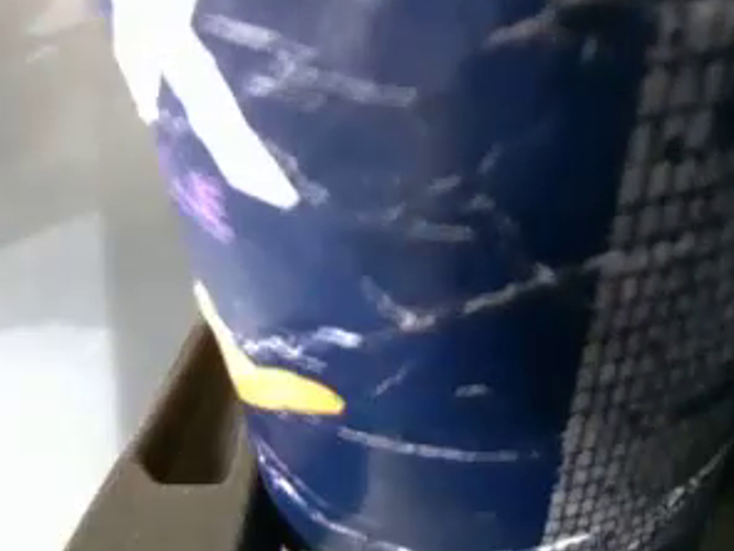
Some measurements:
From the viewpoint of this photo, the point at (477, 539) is 7cm away.
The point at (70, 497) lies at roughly 16cm from the camera.
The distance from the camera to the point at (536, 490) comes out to 7cm.
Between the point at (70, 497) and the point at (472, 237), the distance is 14cm.
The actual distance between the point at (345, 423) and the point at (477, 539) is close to 2cm.
